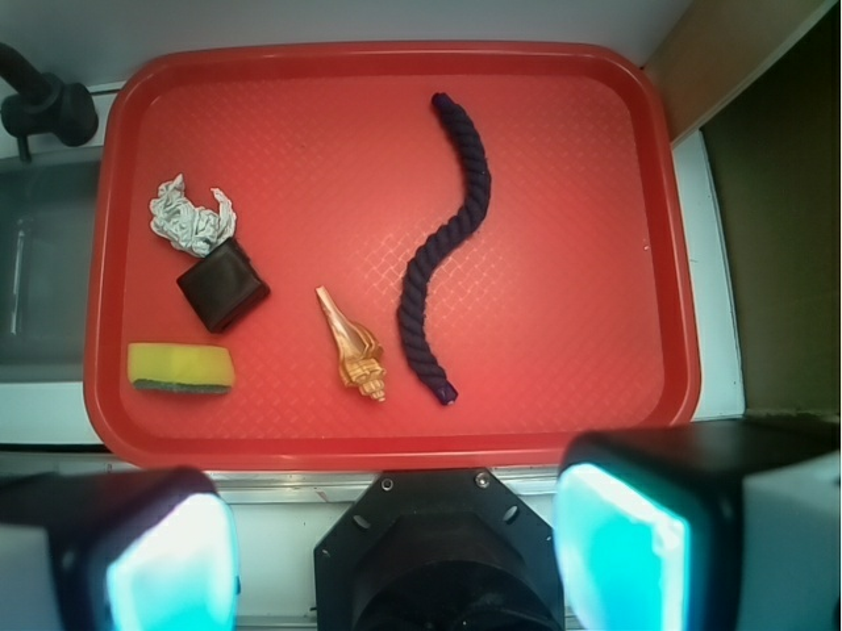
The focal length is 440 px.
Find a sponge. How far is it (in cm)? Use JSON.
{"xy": [194, 368], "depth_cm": 25.7}
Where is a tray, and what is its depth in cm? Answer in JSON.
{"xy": [562, 327], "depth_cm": 29.3}
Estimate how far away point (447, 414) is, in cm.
28.5
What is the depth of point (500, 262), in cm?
29.9
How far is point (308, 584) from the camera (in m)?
0.28
